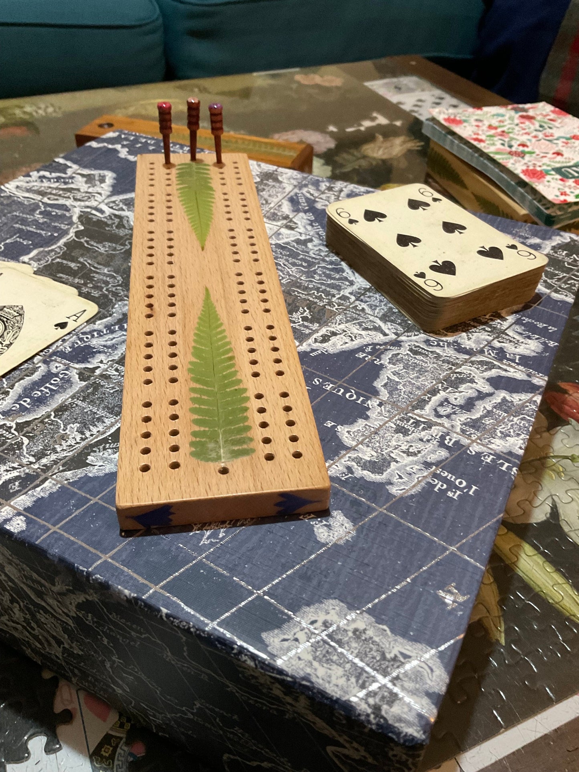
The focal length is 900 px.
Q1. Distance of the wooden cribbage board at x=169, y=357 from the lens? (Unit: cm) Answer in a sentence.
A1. The depth at the wooden cribbage board at x=169, y=357 is 40.1cm.

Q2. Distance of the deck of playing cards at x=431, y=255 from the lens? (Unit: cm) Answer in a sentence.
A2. The depth at the deck of playing cards at x=431, y=255 is 44.9cm.

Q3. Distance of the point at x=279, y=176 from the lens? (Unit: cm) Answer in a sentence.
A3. The depth at the point at x=279, y=176 is 55.7cm.

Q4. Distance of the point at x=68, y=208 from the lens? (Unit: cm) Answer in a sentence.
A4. The depth at the point at x=68, y=208 is 52.1cm.

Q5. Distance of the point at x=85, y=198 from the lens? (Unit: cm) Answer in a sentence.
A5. The depth at the point at x=85, y=198 is 53.0cm.

